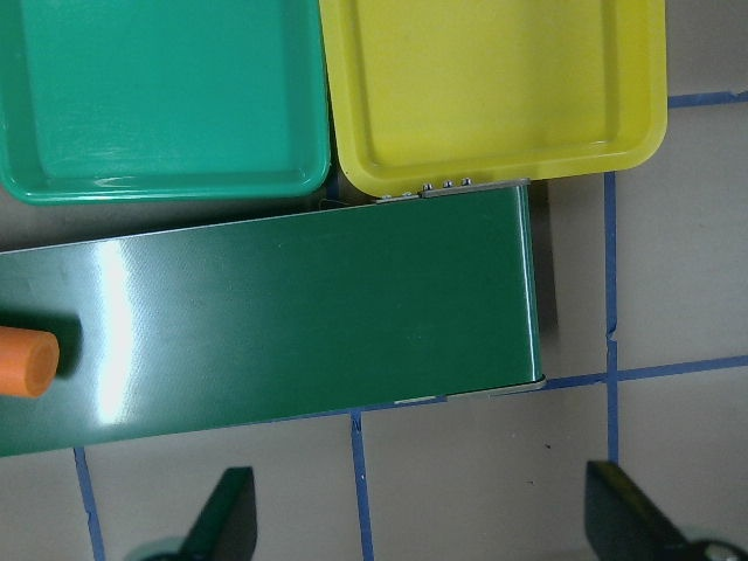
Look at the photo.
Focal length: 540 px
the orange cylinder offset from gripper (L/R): Left: 24.4 centimetres.
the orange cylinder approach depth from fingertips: 20.0 centimetres.
